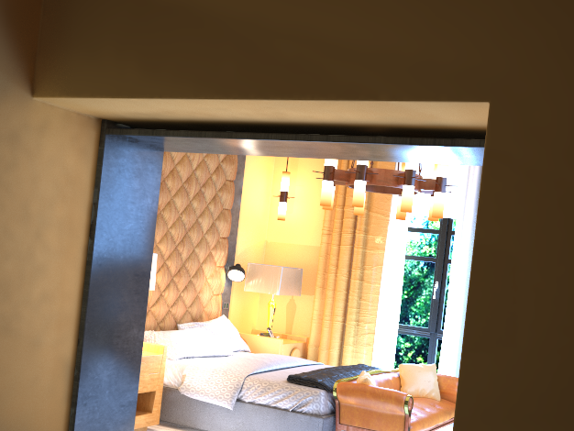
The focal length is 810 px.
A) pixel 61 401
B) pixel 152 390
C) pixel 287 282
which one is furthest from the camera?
pixel 287 282

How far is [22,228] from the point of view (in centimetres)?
446

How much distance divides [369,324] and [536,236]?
5.34 m

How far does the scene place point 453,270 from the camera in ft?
26.5

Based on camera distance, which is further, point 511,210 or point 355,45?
point 355,45

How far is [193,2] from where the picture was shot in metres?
4.04

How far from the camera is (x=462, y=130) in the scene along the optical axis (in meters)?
3.97

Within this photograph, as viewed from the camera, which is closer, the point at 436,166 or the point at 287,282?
the point at 436,166

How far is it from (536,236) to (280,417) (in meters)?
3.52

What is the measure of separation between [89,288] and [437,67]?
2555 millimetres

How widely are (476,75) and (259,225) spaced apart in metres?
5.90

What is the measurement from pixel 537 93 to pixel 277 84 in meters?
1.18

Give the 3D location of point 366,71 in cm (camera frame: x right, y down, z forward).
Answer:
(34, -62, 357)

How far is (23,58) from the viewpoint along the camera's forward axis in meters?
4.41

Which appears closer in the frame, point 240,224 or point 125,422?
point 125,422

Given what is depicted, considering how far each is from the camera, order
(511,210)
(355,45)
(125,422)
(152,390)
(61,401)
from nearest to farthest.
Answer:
(511,210) < (355,45) < (61,401) < (125,422) < (152,390)

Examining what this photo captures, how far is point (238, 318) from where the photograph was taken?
29.0 ft

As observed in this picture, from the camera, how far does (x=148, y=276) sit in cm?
537

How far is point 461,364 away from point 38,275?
250cm

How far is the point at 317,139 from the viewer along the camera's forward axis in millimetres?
4264

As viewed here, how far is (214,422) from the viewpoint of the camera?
21.1 feet

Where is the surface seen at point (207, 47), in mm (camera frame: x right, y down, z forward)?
(-377, -800, 3973)

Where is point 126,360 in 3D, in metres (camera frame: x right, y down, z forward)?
(-1.04, 0.94, 5.22)
